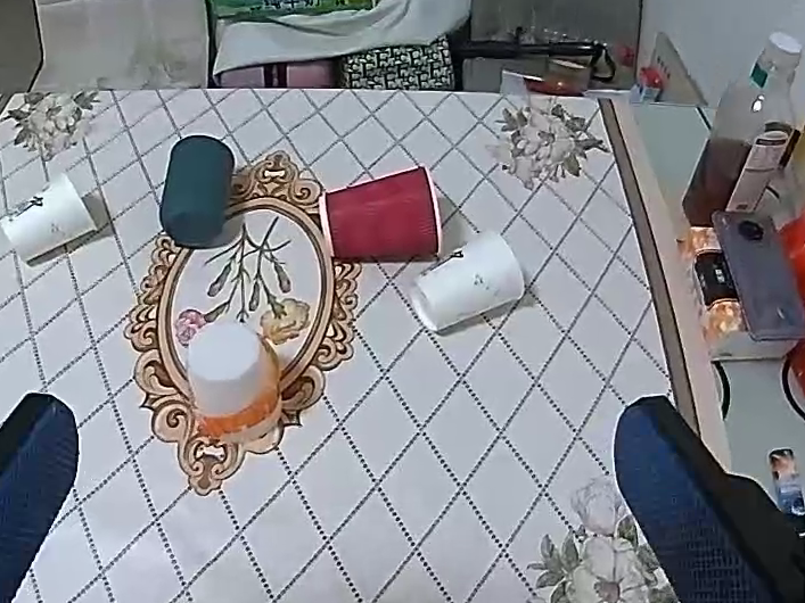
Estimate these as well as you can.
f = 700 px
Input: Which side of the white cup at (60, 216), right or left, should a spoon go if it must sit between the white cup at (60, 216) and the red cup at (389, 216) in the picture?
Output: right
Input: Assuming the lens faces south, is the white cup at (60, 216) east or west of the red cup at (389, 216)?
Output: east
